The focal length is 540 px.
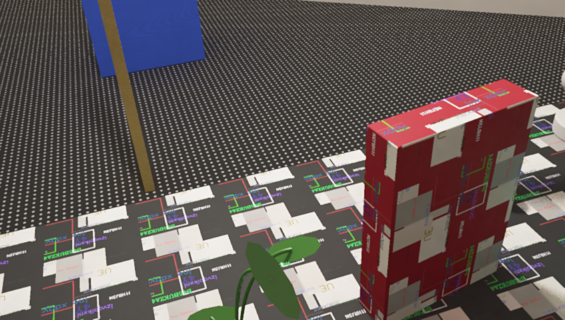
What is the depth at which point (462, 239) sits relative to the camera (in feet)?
2.380

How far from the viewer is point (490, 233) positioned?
0.752m

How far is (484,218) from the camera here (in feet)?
2.380

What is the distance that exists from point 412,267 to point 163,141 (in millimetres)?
1975

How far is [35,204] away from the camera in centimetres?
217.0

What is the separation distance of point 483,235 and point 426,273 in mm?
101

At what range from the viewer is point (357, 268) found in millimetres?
838

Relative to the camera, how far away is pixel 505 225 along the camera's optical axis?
0.762m

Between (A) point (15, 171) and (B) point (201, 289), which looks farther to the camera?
(A) point (15, 171)

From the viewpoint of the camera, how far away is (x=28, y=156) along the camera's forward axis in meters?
2.471

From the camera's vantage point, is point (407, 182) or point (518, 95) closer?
point (407, 182)

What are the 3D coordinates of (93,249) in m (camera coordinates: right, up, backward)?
(-0.319, -0.150, -0.906)

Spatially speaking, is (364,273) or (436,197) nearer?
(436,197)

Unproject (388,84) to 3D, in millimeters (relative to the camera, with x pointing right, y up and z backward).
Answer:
(571, 406, -2878)

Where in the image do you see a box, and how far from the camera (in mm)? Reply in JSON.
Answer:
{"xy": [440, 196], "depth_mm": 652}

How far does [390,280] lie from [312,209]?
11.52 inches

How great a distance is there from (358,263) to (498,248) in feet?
0.684

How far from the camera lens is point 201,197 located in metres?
1.006
